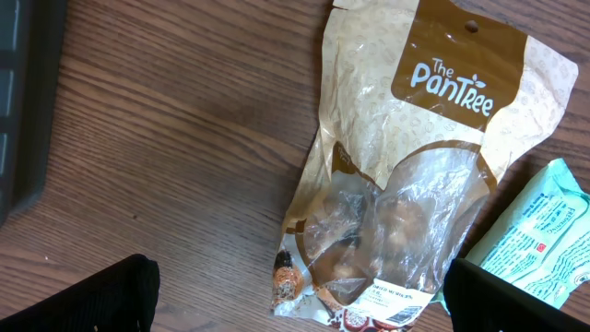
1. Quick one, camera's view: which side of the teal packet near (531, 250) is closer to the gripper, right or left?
Left.
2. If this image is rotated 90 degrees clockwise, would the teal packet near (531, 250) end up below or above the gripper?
Below.
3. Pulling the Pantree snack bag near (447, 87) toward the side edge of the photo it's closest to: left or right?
Right.
